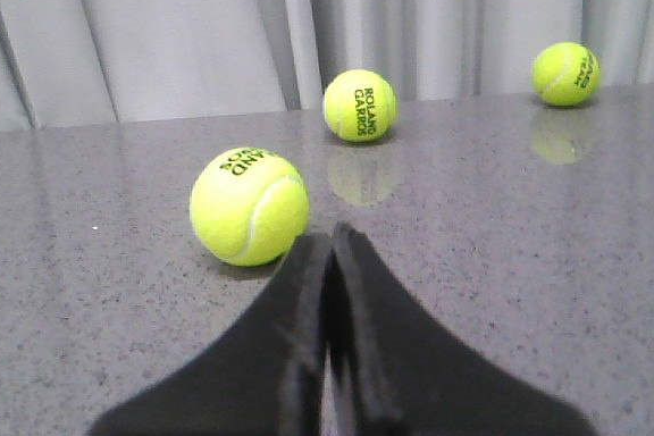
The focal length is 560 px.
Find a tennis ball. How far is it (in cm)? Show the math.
Location: (249, 200)
Edge pixels: (213, 252), (284, 159)
Size in pixels = sqrt((284 - 213)^2 + (252 - 159)^2) = 117 px
True size ≈ 6.5 cm
Distance = focal length * true size / size in pixels = 560 * 6.5 / 117 = 31.1 cm
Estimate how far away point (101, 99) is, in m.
0.645
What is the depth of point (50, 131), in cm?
65.7
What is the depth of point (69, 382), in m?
0.249
